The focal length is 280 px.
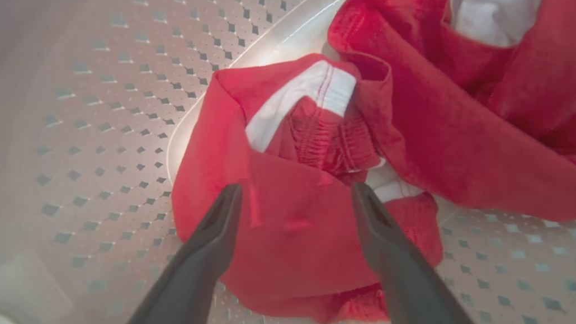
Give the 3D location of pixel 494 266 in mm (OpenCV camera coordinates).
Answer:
(119, 61, 152)

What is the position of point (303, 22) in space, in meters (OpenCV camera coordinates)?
(0.011, -0.093, 0.180)

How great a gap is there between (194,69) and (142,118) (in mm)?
41

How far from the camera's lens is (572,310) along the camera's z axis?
11.4 centimetres

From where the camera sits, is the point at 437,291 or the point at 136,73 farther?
the point at 136,73

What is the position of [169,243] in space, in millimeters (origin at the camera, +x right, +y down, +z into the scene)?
(-76, 52, 181)

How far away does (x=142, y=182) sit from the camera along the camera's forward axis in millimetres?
179

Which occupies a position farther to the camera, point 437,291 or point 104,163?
point 104,163

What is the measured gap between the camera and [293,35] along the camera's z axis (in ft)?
0.61

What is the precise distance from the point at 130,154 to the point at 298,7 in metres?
0.14

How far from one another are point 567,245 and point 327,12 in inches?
7.56

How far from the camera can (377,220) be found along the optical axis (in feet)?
0.26

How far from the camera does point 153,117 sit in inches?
6.43

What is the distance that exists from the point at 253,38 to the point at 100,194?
12.5 cm

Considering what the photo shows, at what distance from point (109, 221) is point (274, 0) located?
15.3 centimetres

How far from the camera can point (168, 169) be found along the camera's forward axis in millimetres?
195

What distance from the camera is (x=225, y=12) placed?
0.14 m

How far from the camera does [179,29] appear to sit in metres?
0.13

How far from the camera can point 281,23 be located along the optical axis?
171 mm
